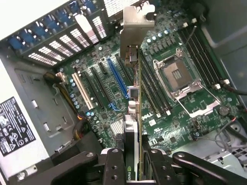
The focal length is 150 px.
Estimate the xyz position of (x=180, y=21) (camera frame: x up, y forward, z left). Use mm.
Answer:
(157, 326, -124)

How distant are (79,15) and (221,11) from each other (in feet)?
0.776

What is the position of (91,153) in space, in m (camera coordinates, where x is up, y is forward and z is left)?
(-0.040, 0.101, 0.022)

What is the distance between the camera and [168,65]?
1.073 feet

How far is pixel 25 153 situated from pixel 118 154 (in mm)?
161

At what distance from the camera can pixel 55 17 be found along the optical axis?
8.53 inches

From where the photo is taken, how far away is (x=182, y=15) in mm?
327

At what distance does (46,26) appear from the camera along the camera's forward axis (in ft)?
0.731

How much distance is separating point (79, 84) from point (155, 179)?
28.2 cm

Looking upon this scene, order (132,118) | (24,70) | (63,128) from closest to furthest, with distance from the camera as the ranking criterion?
1. (132,118)
2. (24,70)
3. (63,128)

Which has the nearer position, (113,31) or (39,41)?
(39,41)

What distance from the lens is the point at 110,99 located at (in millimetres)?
330

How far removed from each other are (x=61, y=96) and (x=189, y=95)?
0.891 feet

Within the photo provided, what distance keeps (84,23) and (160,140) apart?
0.884ft

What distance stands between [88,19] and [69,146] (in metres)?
0.199

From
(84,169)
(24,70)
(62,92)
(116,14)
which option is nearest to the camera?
(84,169)

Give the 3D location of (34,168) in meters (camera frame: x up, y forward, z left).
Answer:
(-0.097, 0.196, 0.115)

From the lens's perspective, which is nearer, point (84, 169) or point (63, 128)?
point (84, 169)

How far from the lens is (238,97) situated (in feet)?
1.050

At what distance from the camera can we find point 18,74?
0.218m

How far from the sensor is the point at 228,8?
241mm

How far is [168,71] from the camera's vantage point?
32.7 centimetres

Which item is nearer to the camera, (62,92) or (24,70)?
(24,70)
